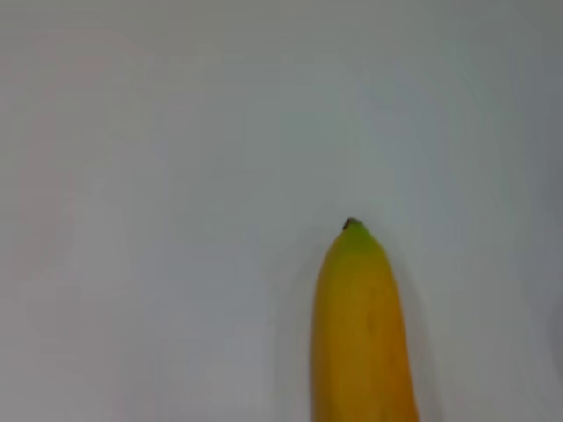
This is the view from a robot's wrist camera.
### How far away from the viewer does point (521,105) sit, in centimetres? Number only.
34.0

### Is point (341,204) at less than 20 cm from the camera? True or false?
false

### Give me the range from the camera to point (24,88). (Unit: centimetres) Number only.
35.3

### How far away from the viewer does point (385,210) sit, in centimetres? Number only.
29.8

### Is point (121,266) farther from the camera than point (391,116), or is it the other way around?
point (391,116)

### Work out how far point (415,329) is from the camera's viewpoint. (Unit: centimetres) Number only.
26.2

